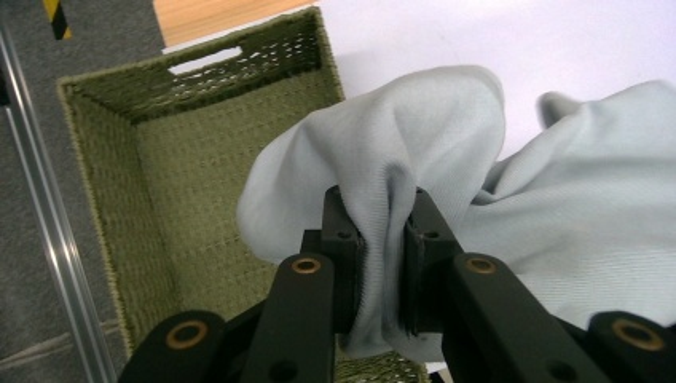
The image puts the spot at (458, 198) at a depth of 13.4 centimeters.
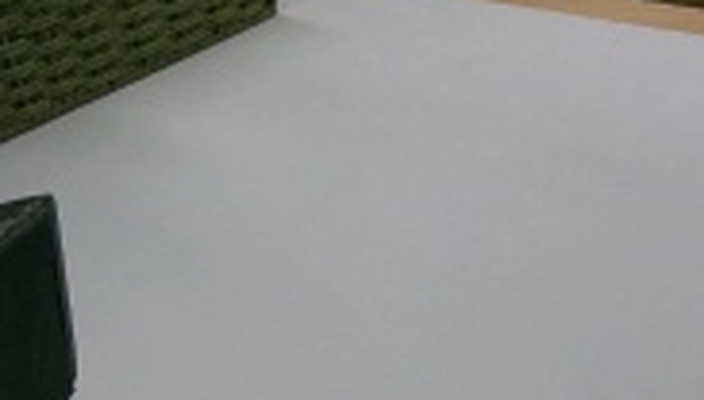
The image puts the spot at (394, 301) at a depth of 29.5 centimeters.
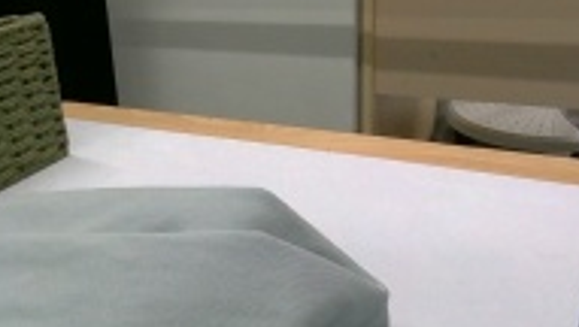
The image puts the spot at (483, 267) at a depth of 36.6 centimeters.
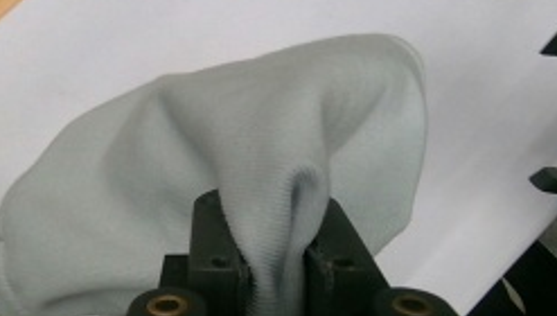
The image puts the spot at (522, 217) at a depth of 46.9 centimeters.
